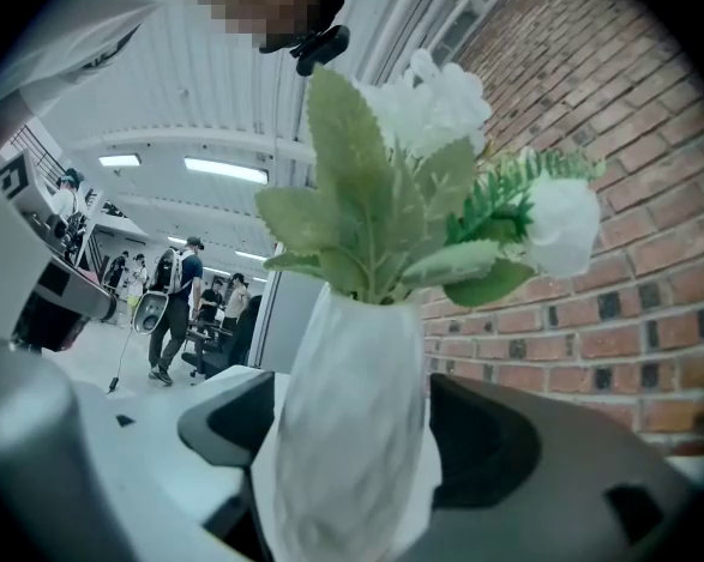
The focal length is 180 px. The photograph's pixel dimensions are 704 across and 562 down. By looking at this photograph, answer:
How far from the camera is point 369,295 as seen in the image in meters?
0.08

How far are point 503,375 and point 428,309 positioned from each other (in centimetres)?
32.2

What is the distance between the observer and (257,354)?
2.547 feet

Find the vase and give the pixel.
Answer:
(348, 453)

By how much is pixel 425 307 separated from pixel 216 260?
15.395 ft

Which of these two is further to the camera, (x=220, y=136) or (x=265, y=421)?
(x=220, y=136)

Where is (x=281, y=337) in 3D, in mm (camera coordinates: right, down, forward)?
(-347, 278, 831)

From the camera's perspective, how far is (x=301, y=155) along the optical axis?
1.76 m

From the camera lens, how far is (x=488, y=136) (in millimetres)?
427

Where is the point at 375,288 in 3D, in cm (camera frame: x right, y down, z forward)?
(1.1, 0.3, 7.9)

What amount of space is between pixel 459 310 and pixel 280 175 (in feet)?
8.89

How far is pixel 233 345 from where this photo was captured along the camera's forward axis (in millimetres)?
1323

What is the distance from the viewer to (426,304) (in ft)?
2.02

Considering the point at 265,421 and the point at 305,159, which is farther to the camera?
the point at 305,159

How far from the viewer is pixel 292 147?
1695 mm

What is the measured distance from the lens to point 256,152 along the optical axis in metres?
1.89

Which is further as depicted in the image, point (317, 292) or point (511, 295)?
point (317, 292)

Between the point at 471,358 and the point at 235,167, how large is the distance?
271.8 centimetres
